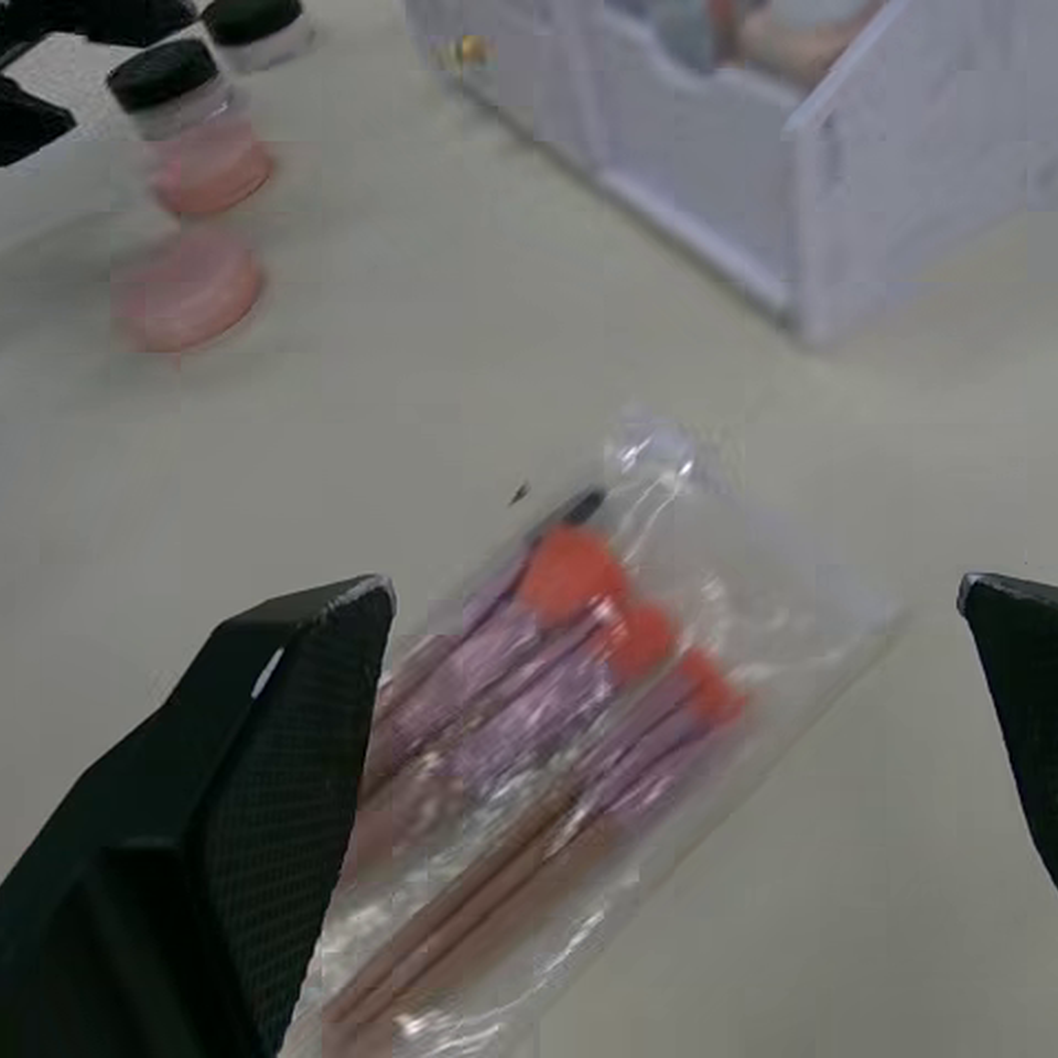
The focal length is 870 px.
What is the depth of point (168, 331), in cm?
31.3
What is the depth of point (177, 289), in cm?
32.0
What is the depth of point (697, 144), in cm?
24.3
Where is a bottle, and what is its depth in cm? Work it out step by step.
Pixel: (170, 89)
Opposite edges: (152, 146), (239, 103)
Size in pixels = sqrt((239 - 152)^2 + (146 - 103)^2) = 97 px
True size ≈ 4.8 cm
Depth = focal length * true size / size in pixels = 870 * 4.8 / 97 = 43.1 cm
